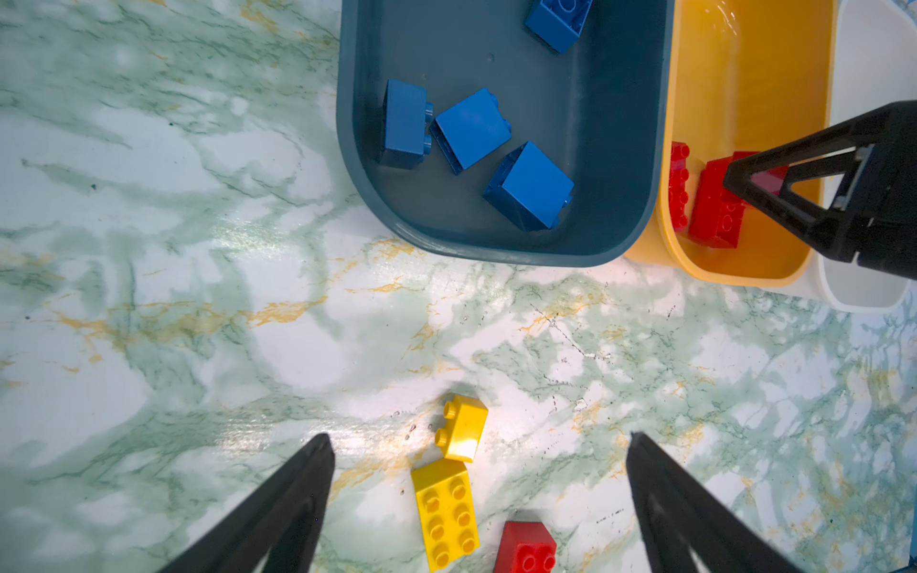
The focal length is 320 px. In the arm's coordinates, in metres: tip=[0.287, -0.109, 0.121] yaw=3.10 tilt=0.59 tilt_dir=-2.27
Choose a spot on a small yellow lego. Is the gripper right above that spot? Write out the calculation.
Small yellow lego: at (441, 480)
Spot straight below the gripper: (404, 354)
Offset right in the image ≈ 0.018 m
Offset up in the image ≈ -0.068 m
Image right, in the arm's axes = (cos(yaw), sin(yaw)) = (cos(3.10), sin(3.10)) = (-0.999, 0.042)
Image up, in the arm's axes = (-sin(yaw), cos(yaw)) = (-0.042, -0.999)
Move = offset right × image right + offset up × image up = 0.018 × (-0.999, 0.042) + (-0.068) × (-0.042, -0.999) = (-0.015, 0.069) m
New position = tip + move = (0.287, -0.109) + (-0.015, 0.069) = (0.272, -0.040) m
Distance to move = √((-0.015)² + 0.069²) = 0.071 m
Lined up (within 0.02 m)? 0.071 ≥ 0.02, so no
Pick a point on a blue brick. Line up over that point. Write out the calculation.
Blue brick: at (530, 187)
Spot straight below the gripper: (404, 354)
Offset right in the image ≈ 0.068 m
Offset up in the image ≈ 0.093 m
Image right, in the arm's axes = (cos(yaw), sin(yaw)) = (cos(3.10), sin(3.10)) = (-0.999, 0.042)
Image up, in the arm's axes = (-sin(yaw), cos(yaw)) = (-0.042, -0.999)
Move = offset right × image right + offset up × image up = 0.068 × (-0.999, 0.042) + 0.093 × (-0.042, -0.999) = (-0.072, -0.090) m
New position = tip + move = (0.287, -0.109) + (-0.072, -0.090) = (0.215, -0.199) m
Distance to move = √((-0.072)² + (-0.090)²) = 0.115 m
Lined up before the move (within 0.02 m)? 0.115 ≥ 0.02, so no
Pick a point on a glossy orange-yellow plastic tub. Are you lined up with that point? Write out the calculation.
Glossy orange-yellow plastic tub: at (752, 50)
Spot straight below the gripper: (404, 354)
Offset right in the image ≈ 0.301 m
Offset up in the image ≈ 0.226 m
Image right, in the arm's axes = (cos(yaw), sin(yaw)) = (cos(3.10), sin(3.10)) = (-0.999, 0.042)
Image up, in the arm's axes = (-sin(yaw), cos(yaw)) = (-0.042, -0.999)
Move = offset right × image right + offset up × image up = 0.301 × (-0.999, 0.042) + 0.226 × (-0.042, -0.999) = (-0.310, -0.213) m
New position = tip + move = (0.287, -0.109) + (-0.310, -0.213) = (-0.023, -0.322) m
Distance to move = √((-0.310)² + (-0.213)²) = 0.376 m
Lined up (within 0.02 m)? 0.376 ≥ 0.02, so no
